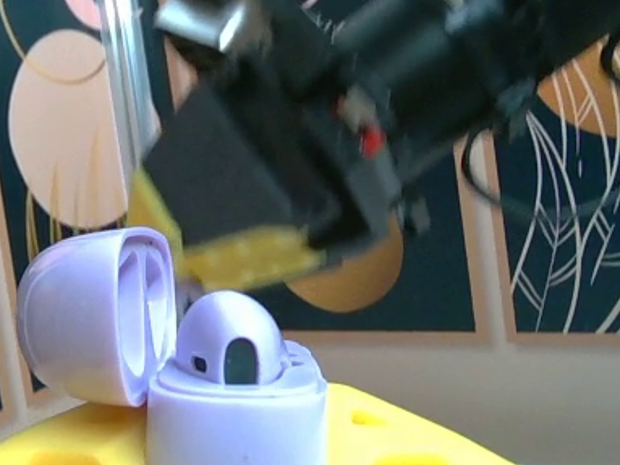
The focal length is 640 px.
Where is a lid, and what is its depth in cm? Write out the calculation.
Position in the image: (96, 307)
Edge pixels: (96, 234), (96, 402)
Span in the image = 402 - 234 = 168 px
True span ≈ 2.0 cm
Depth = focal length · true span / span in the image = 640 · 2.0 / 168 = 7.6 cm
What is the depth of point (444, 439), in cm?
7.4
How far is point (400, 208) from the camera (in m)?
0.22
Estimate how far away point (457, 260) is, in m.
0.71
